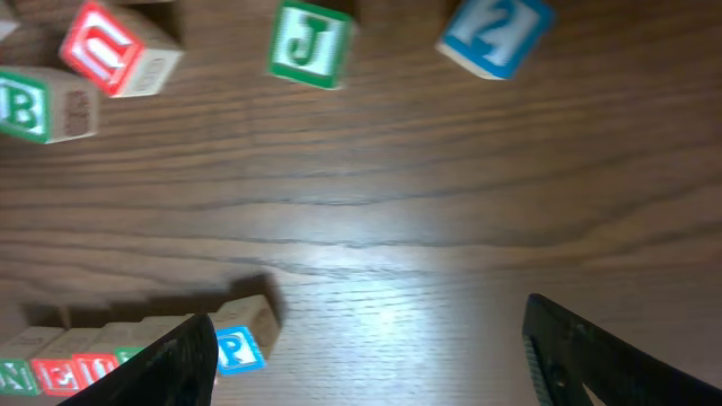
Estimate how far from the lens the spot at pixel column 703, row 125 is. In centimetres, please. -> 17 centimetres
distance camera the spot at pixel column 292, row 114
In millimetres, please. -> 189 millimetres
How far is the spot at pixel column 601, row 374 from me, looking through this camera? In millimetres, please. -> 66 millimetres
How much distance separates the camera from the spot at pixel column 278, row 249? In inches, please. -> 9 inches
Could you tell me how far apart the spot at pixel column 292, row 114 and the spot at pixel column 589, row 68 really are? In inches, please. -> 6 inches
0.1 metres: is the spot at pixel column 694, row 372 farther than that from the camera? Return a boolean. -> True
